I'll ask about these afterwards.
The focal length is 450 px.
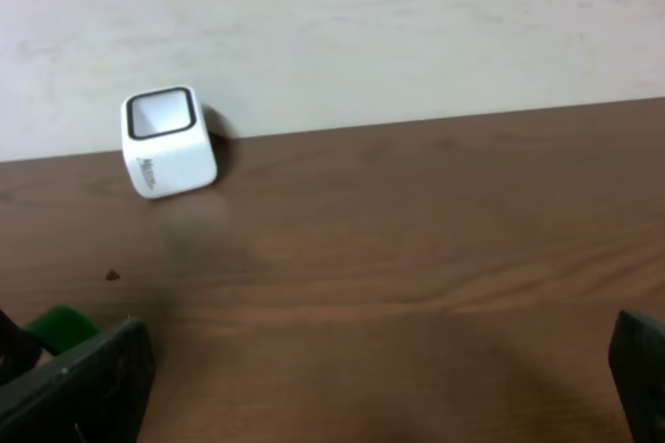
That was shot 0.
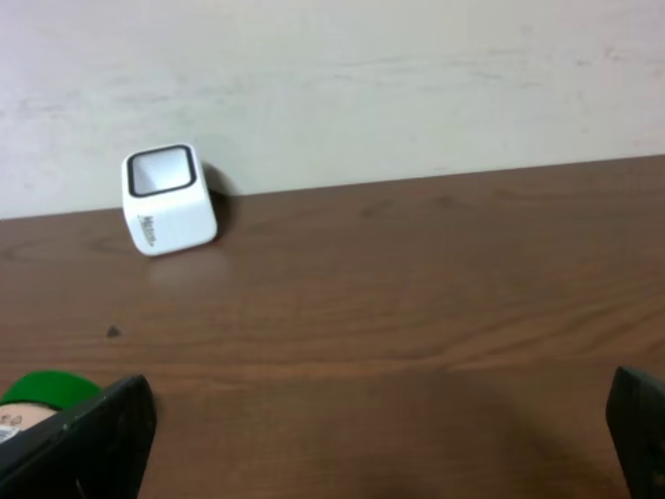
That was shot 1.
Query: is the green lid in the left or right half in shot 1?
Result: left
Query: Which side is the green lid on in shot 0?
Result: left
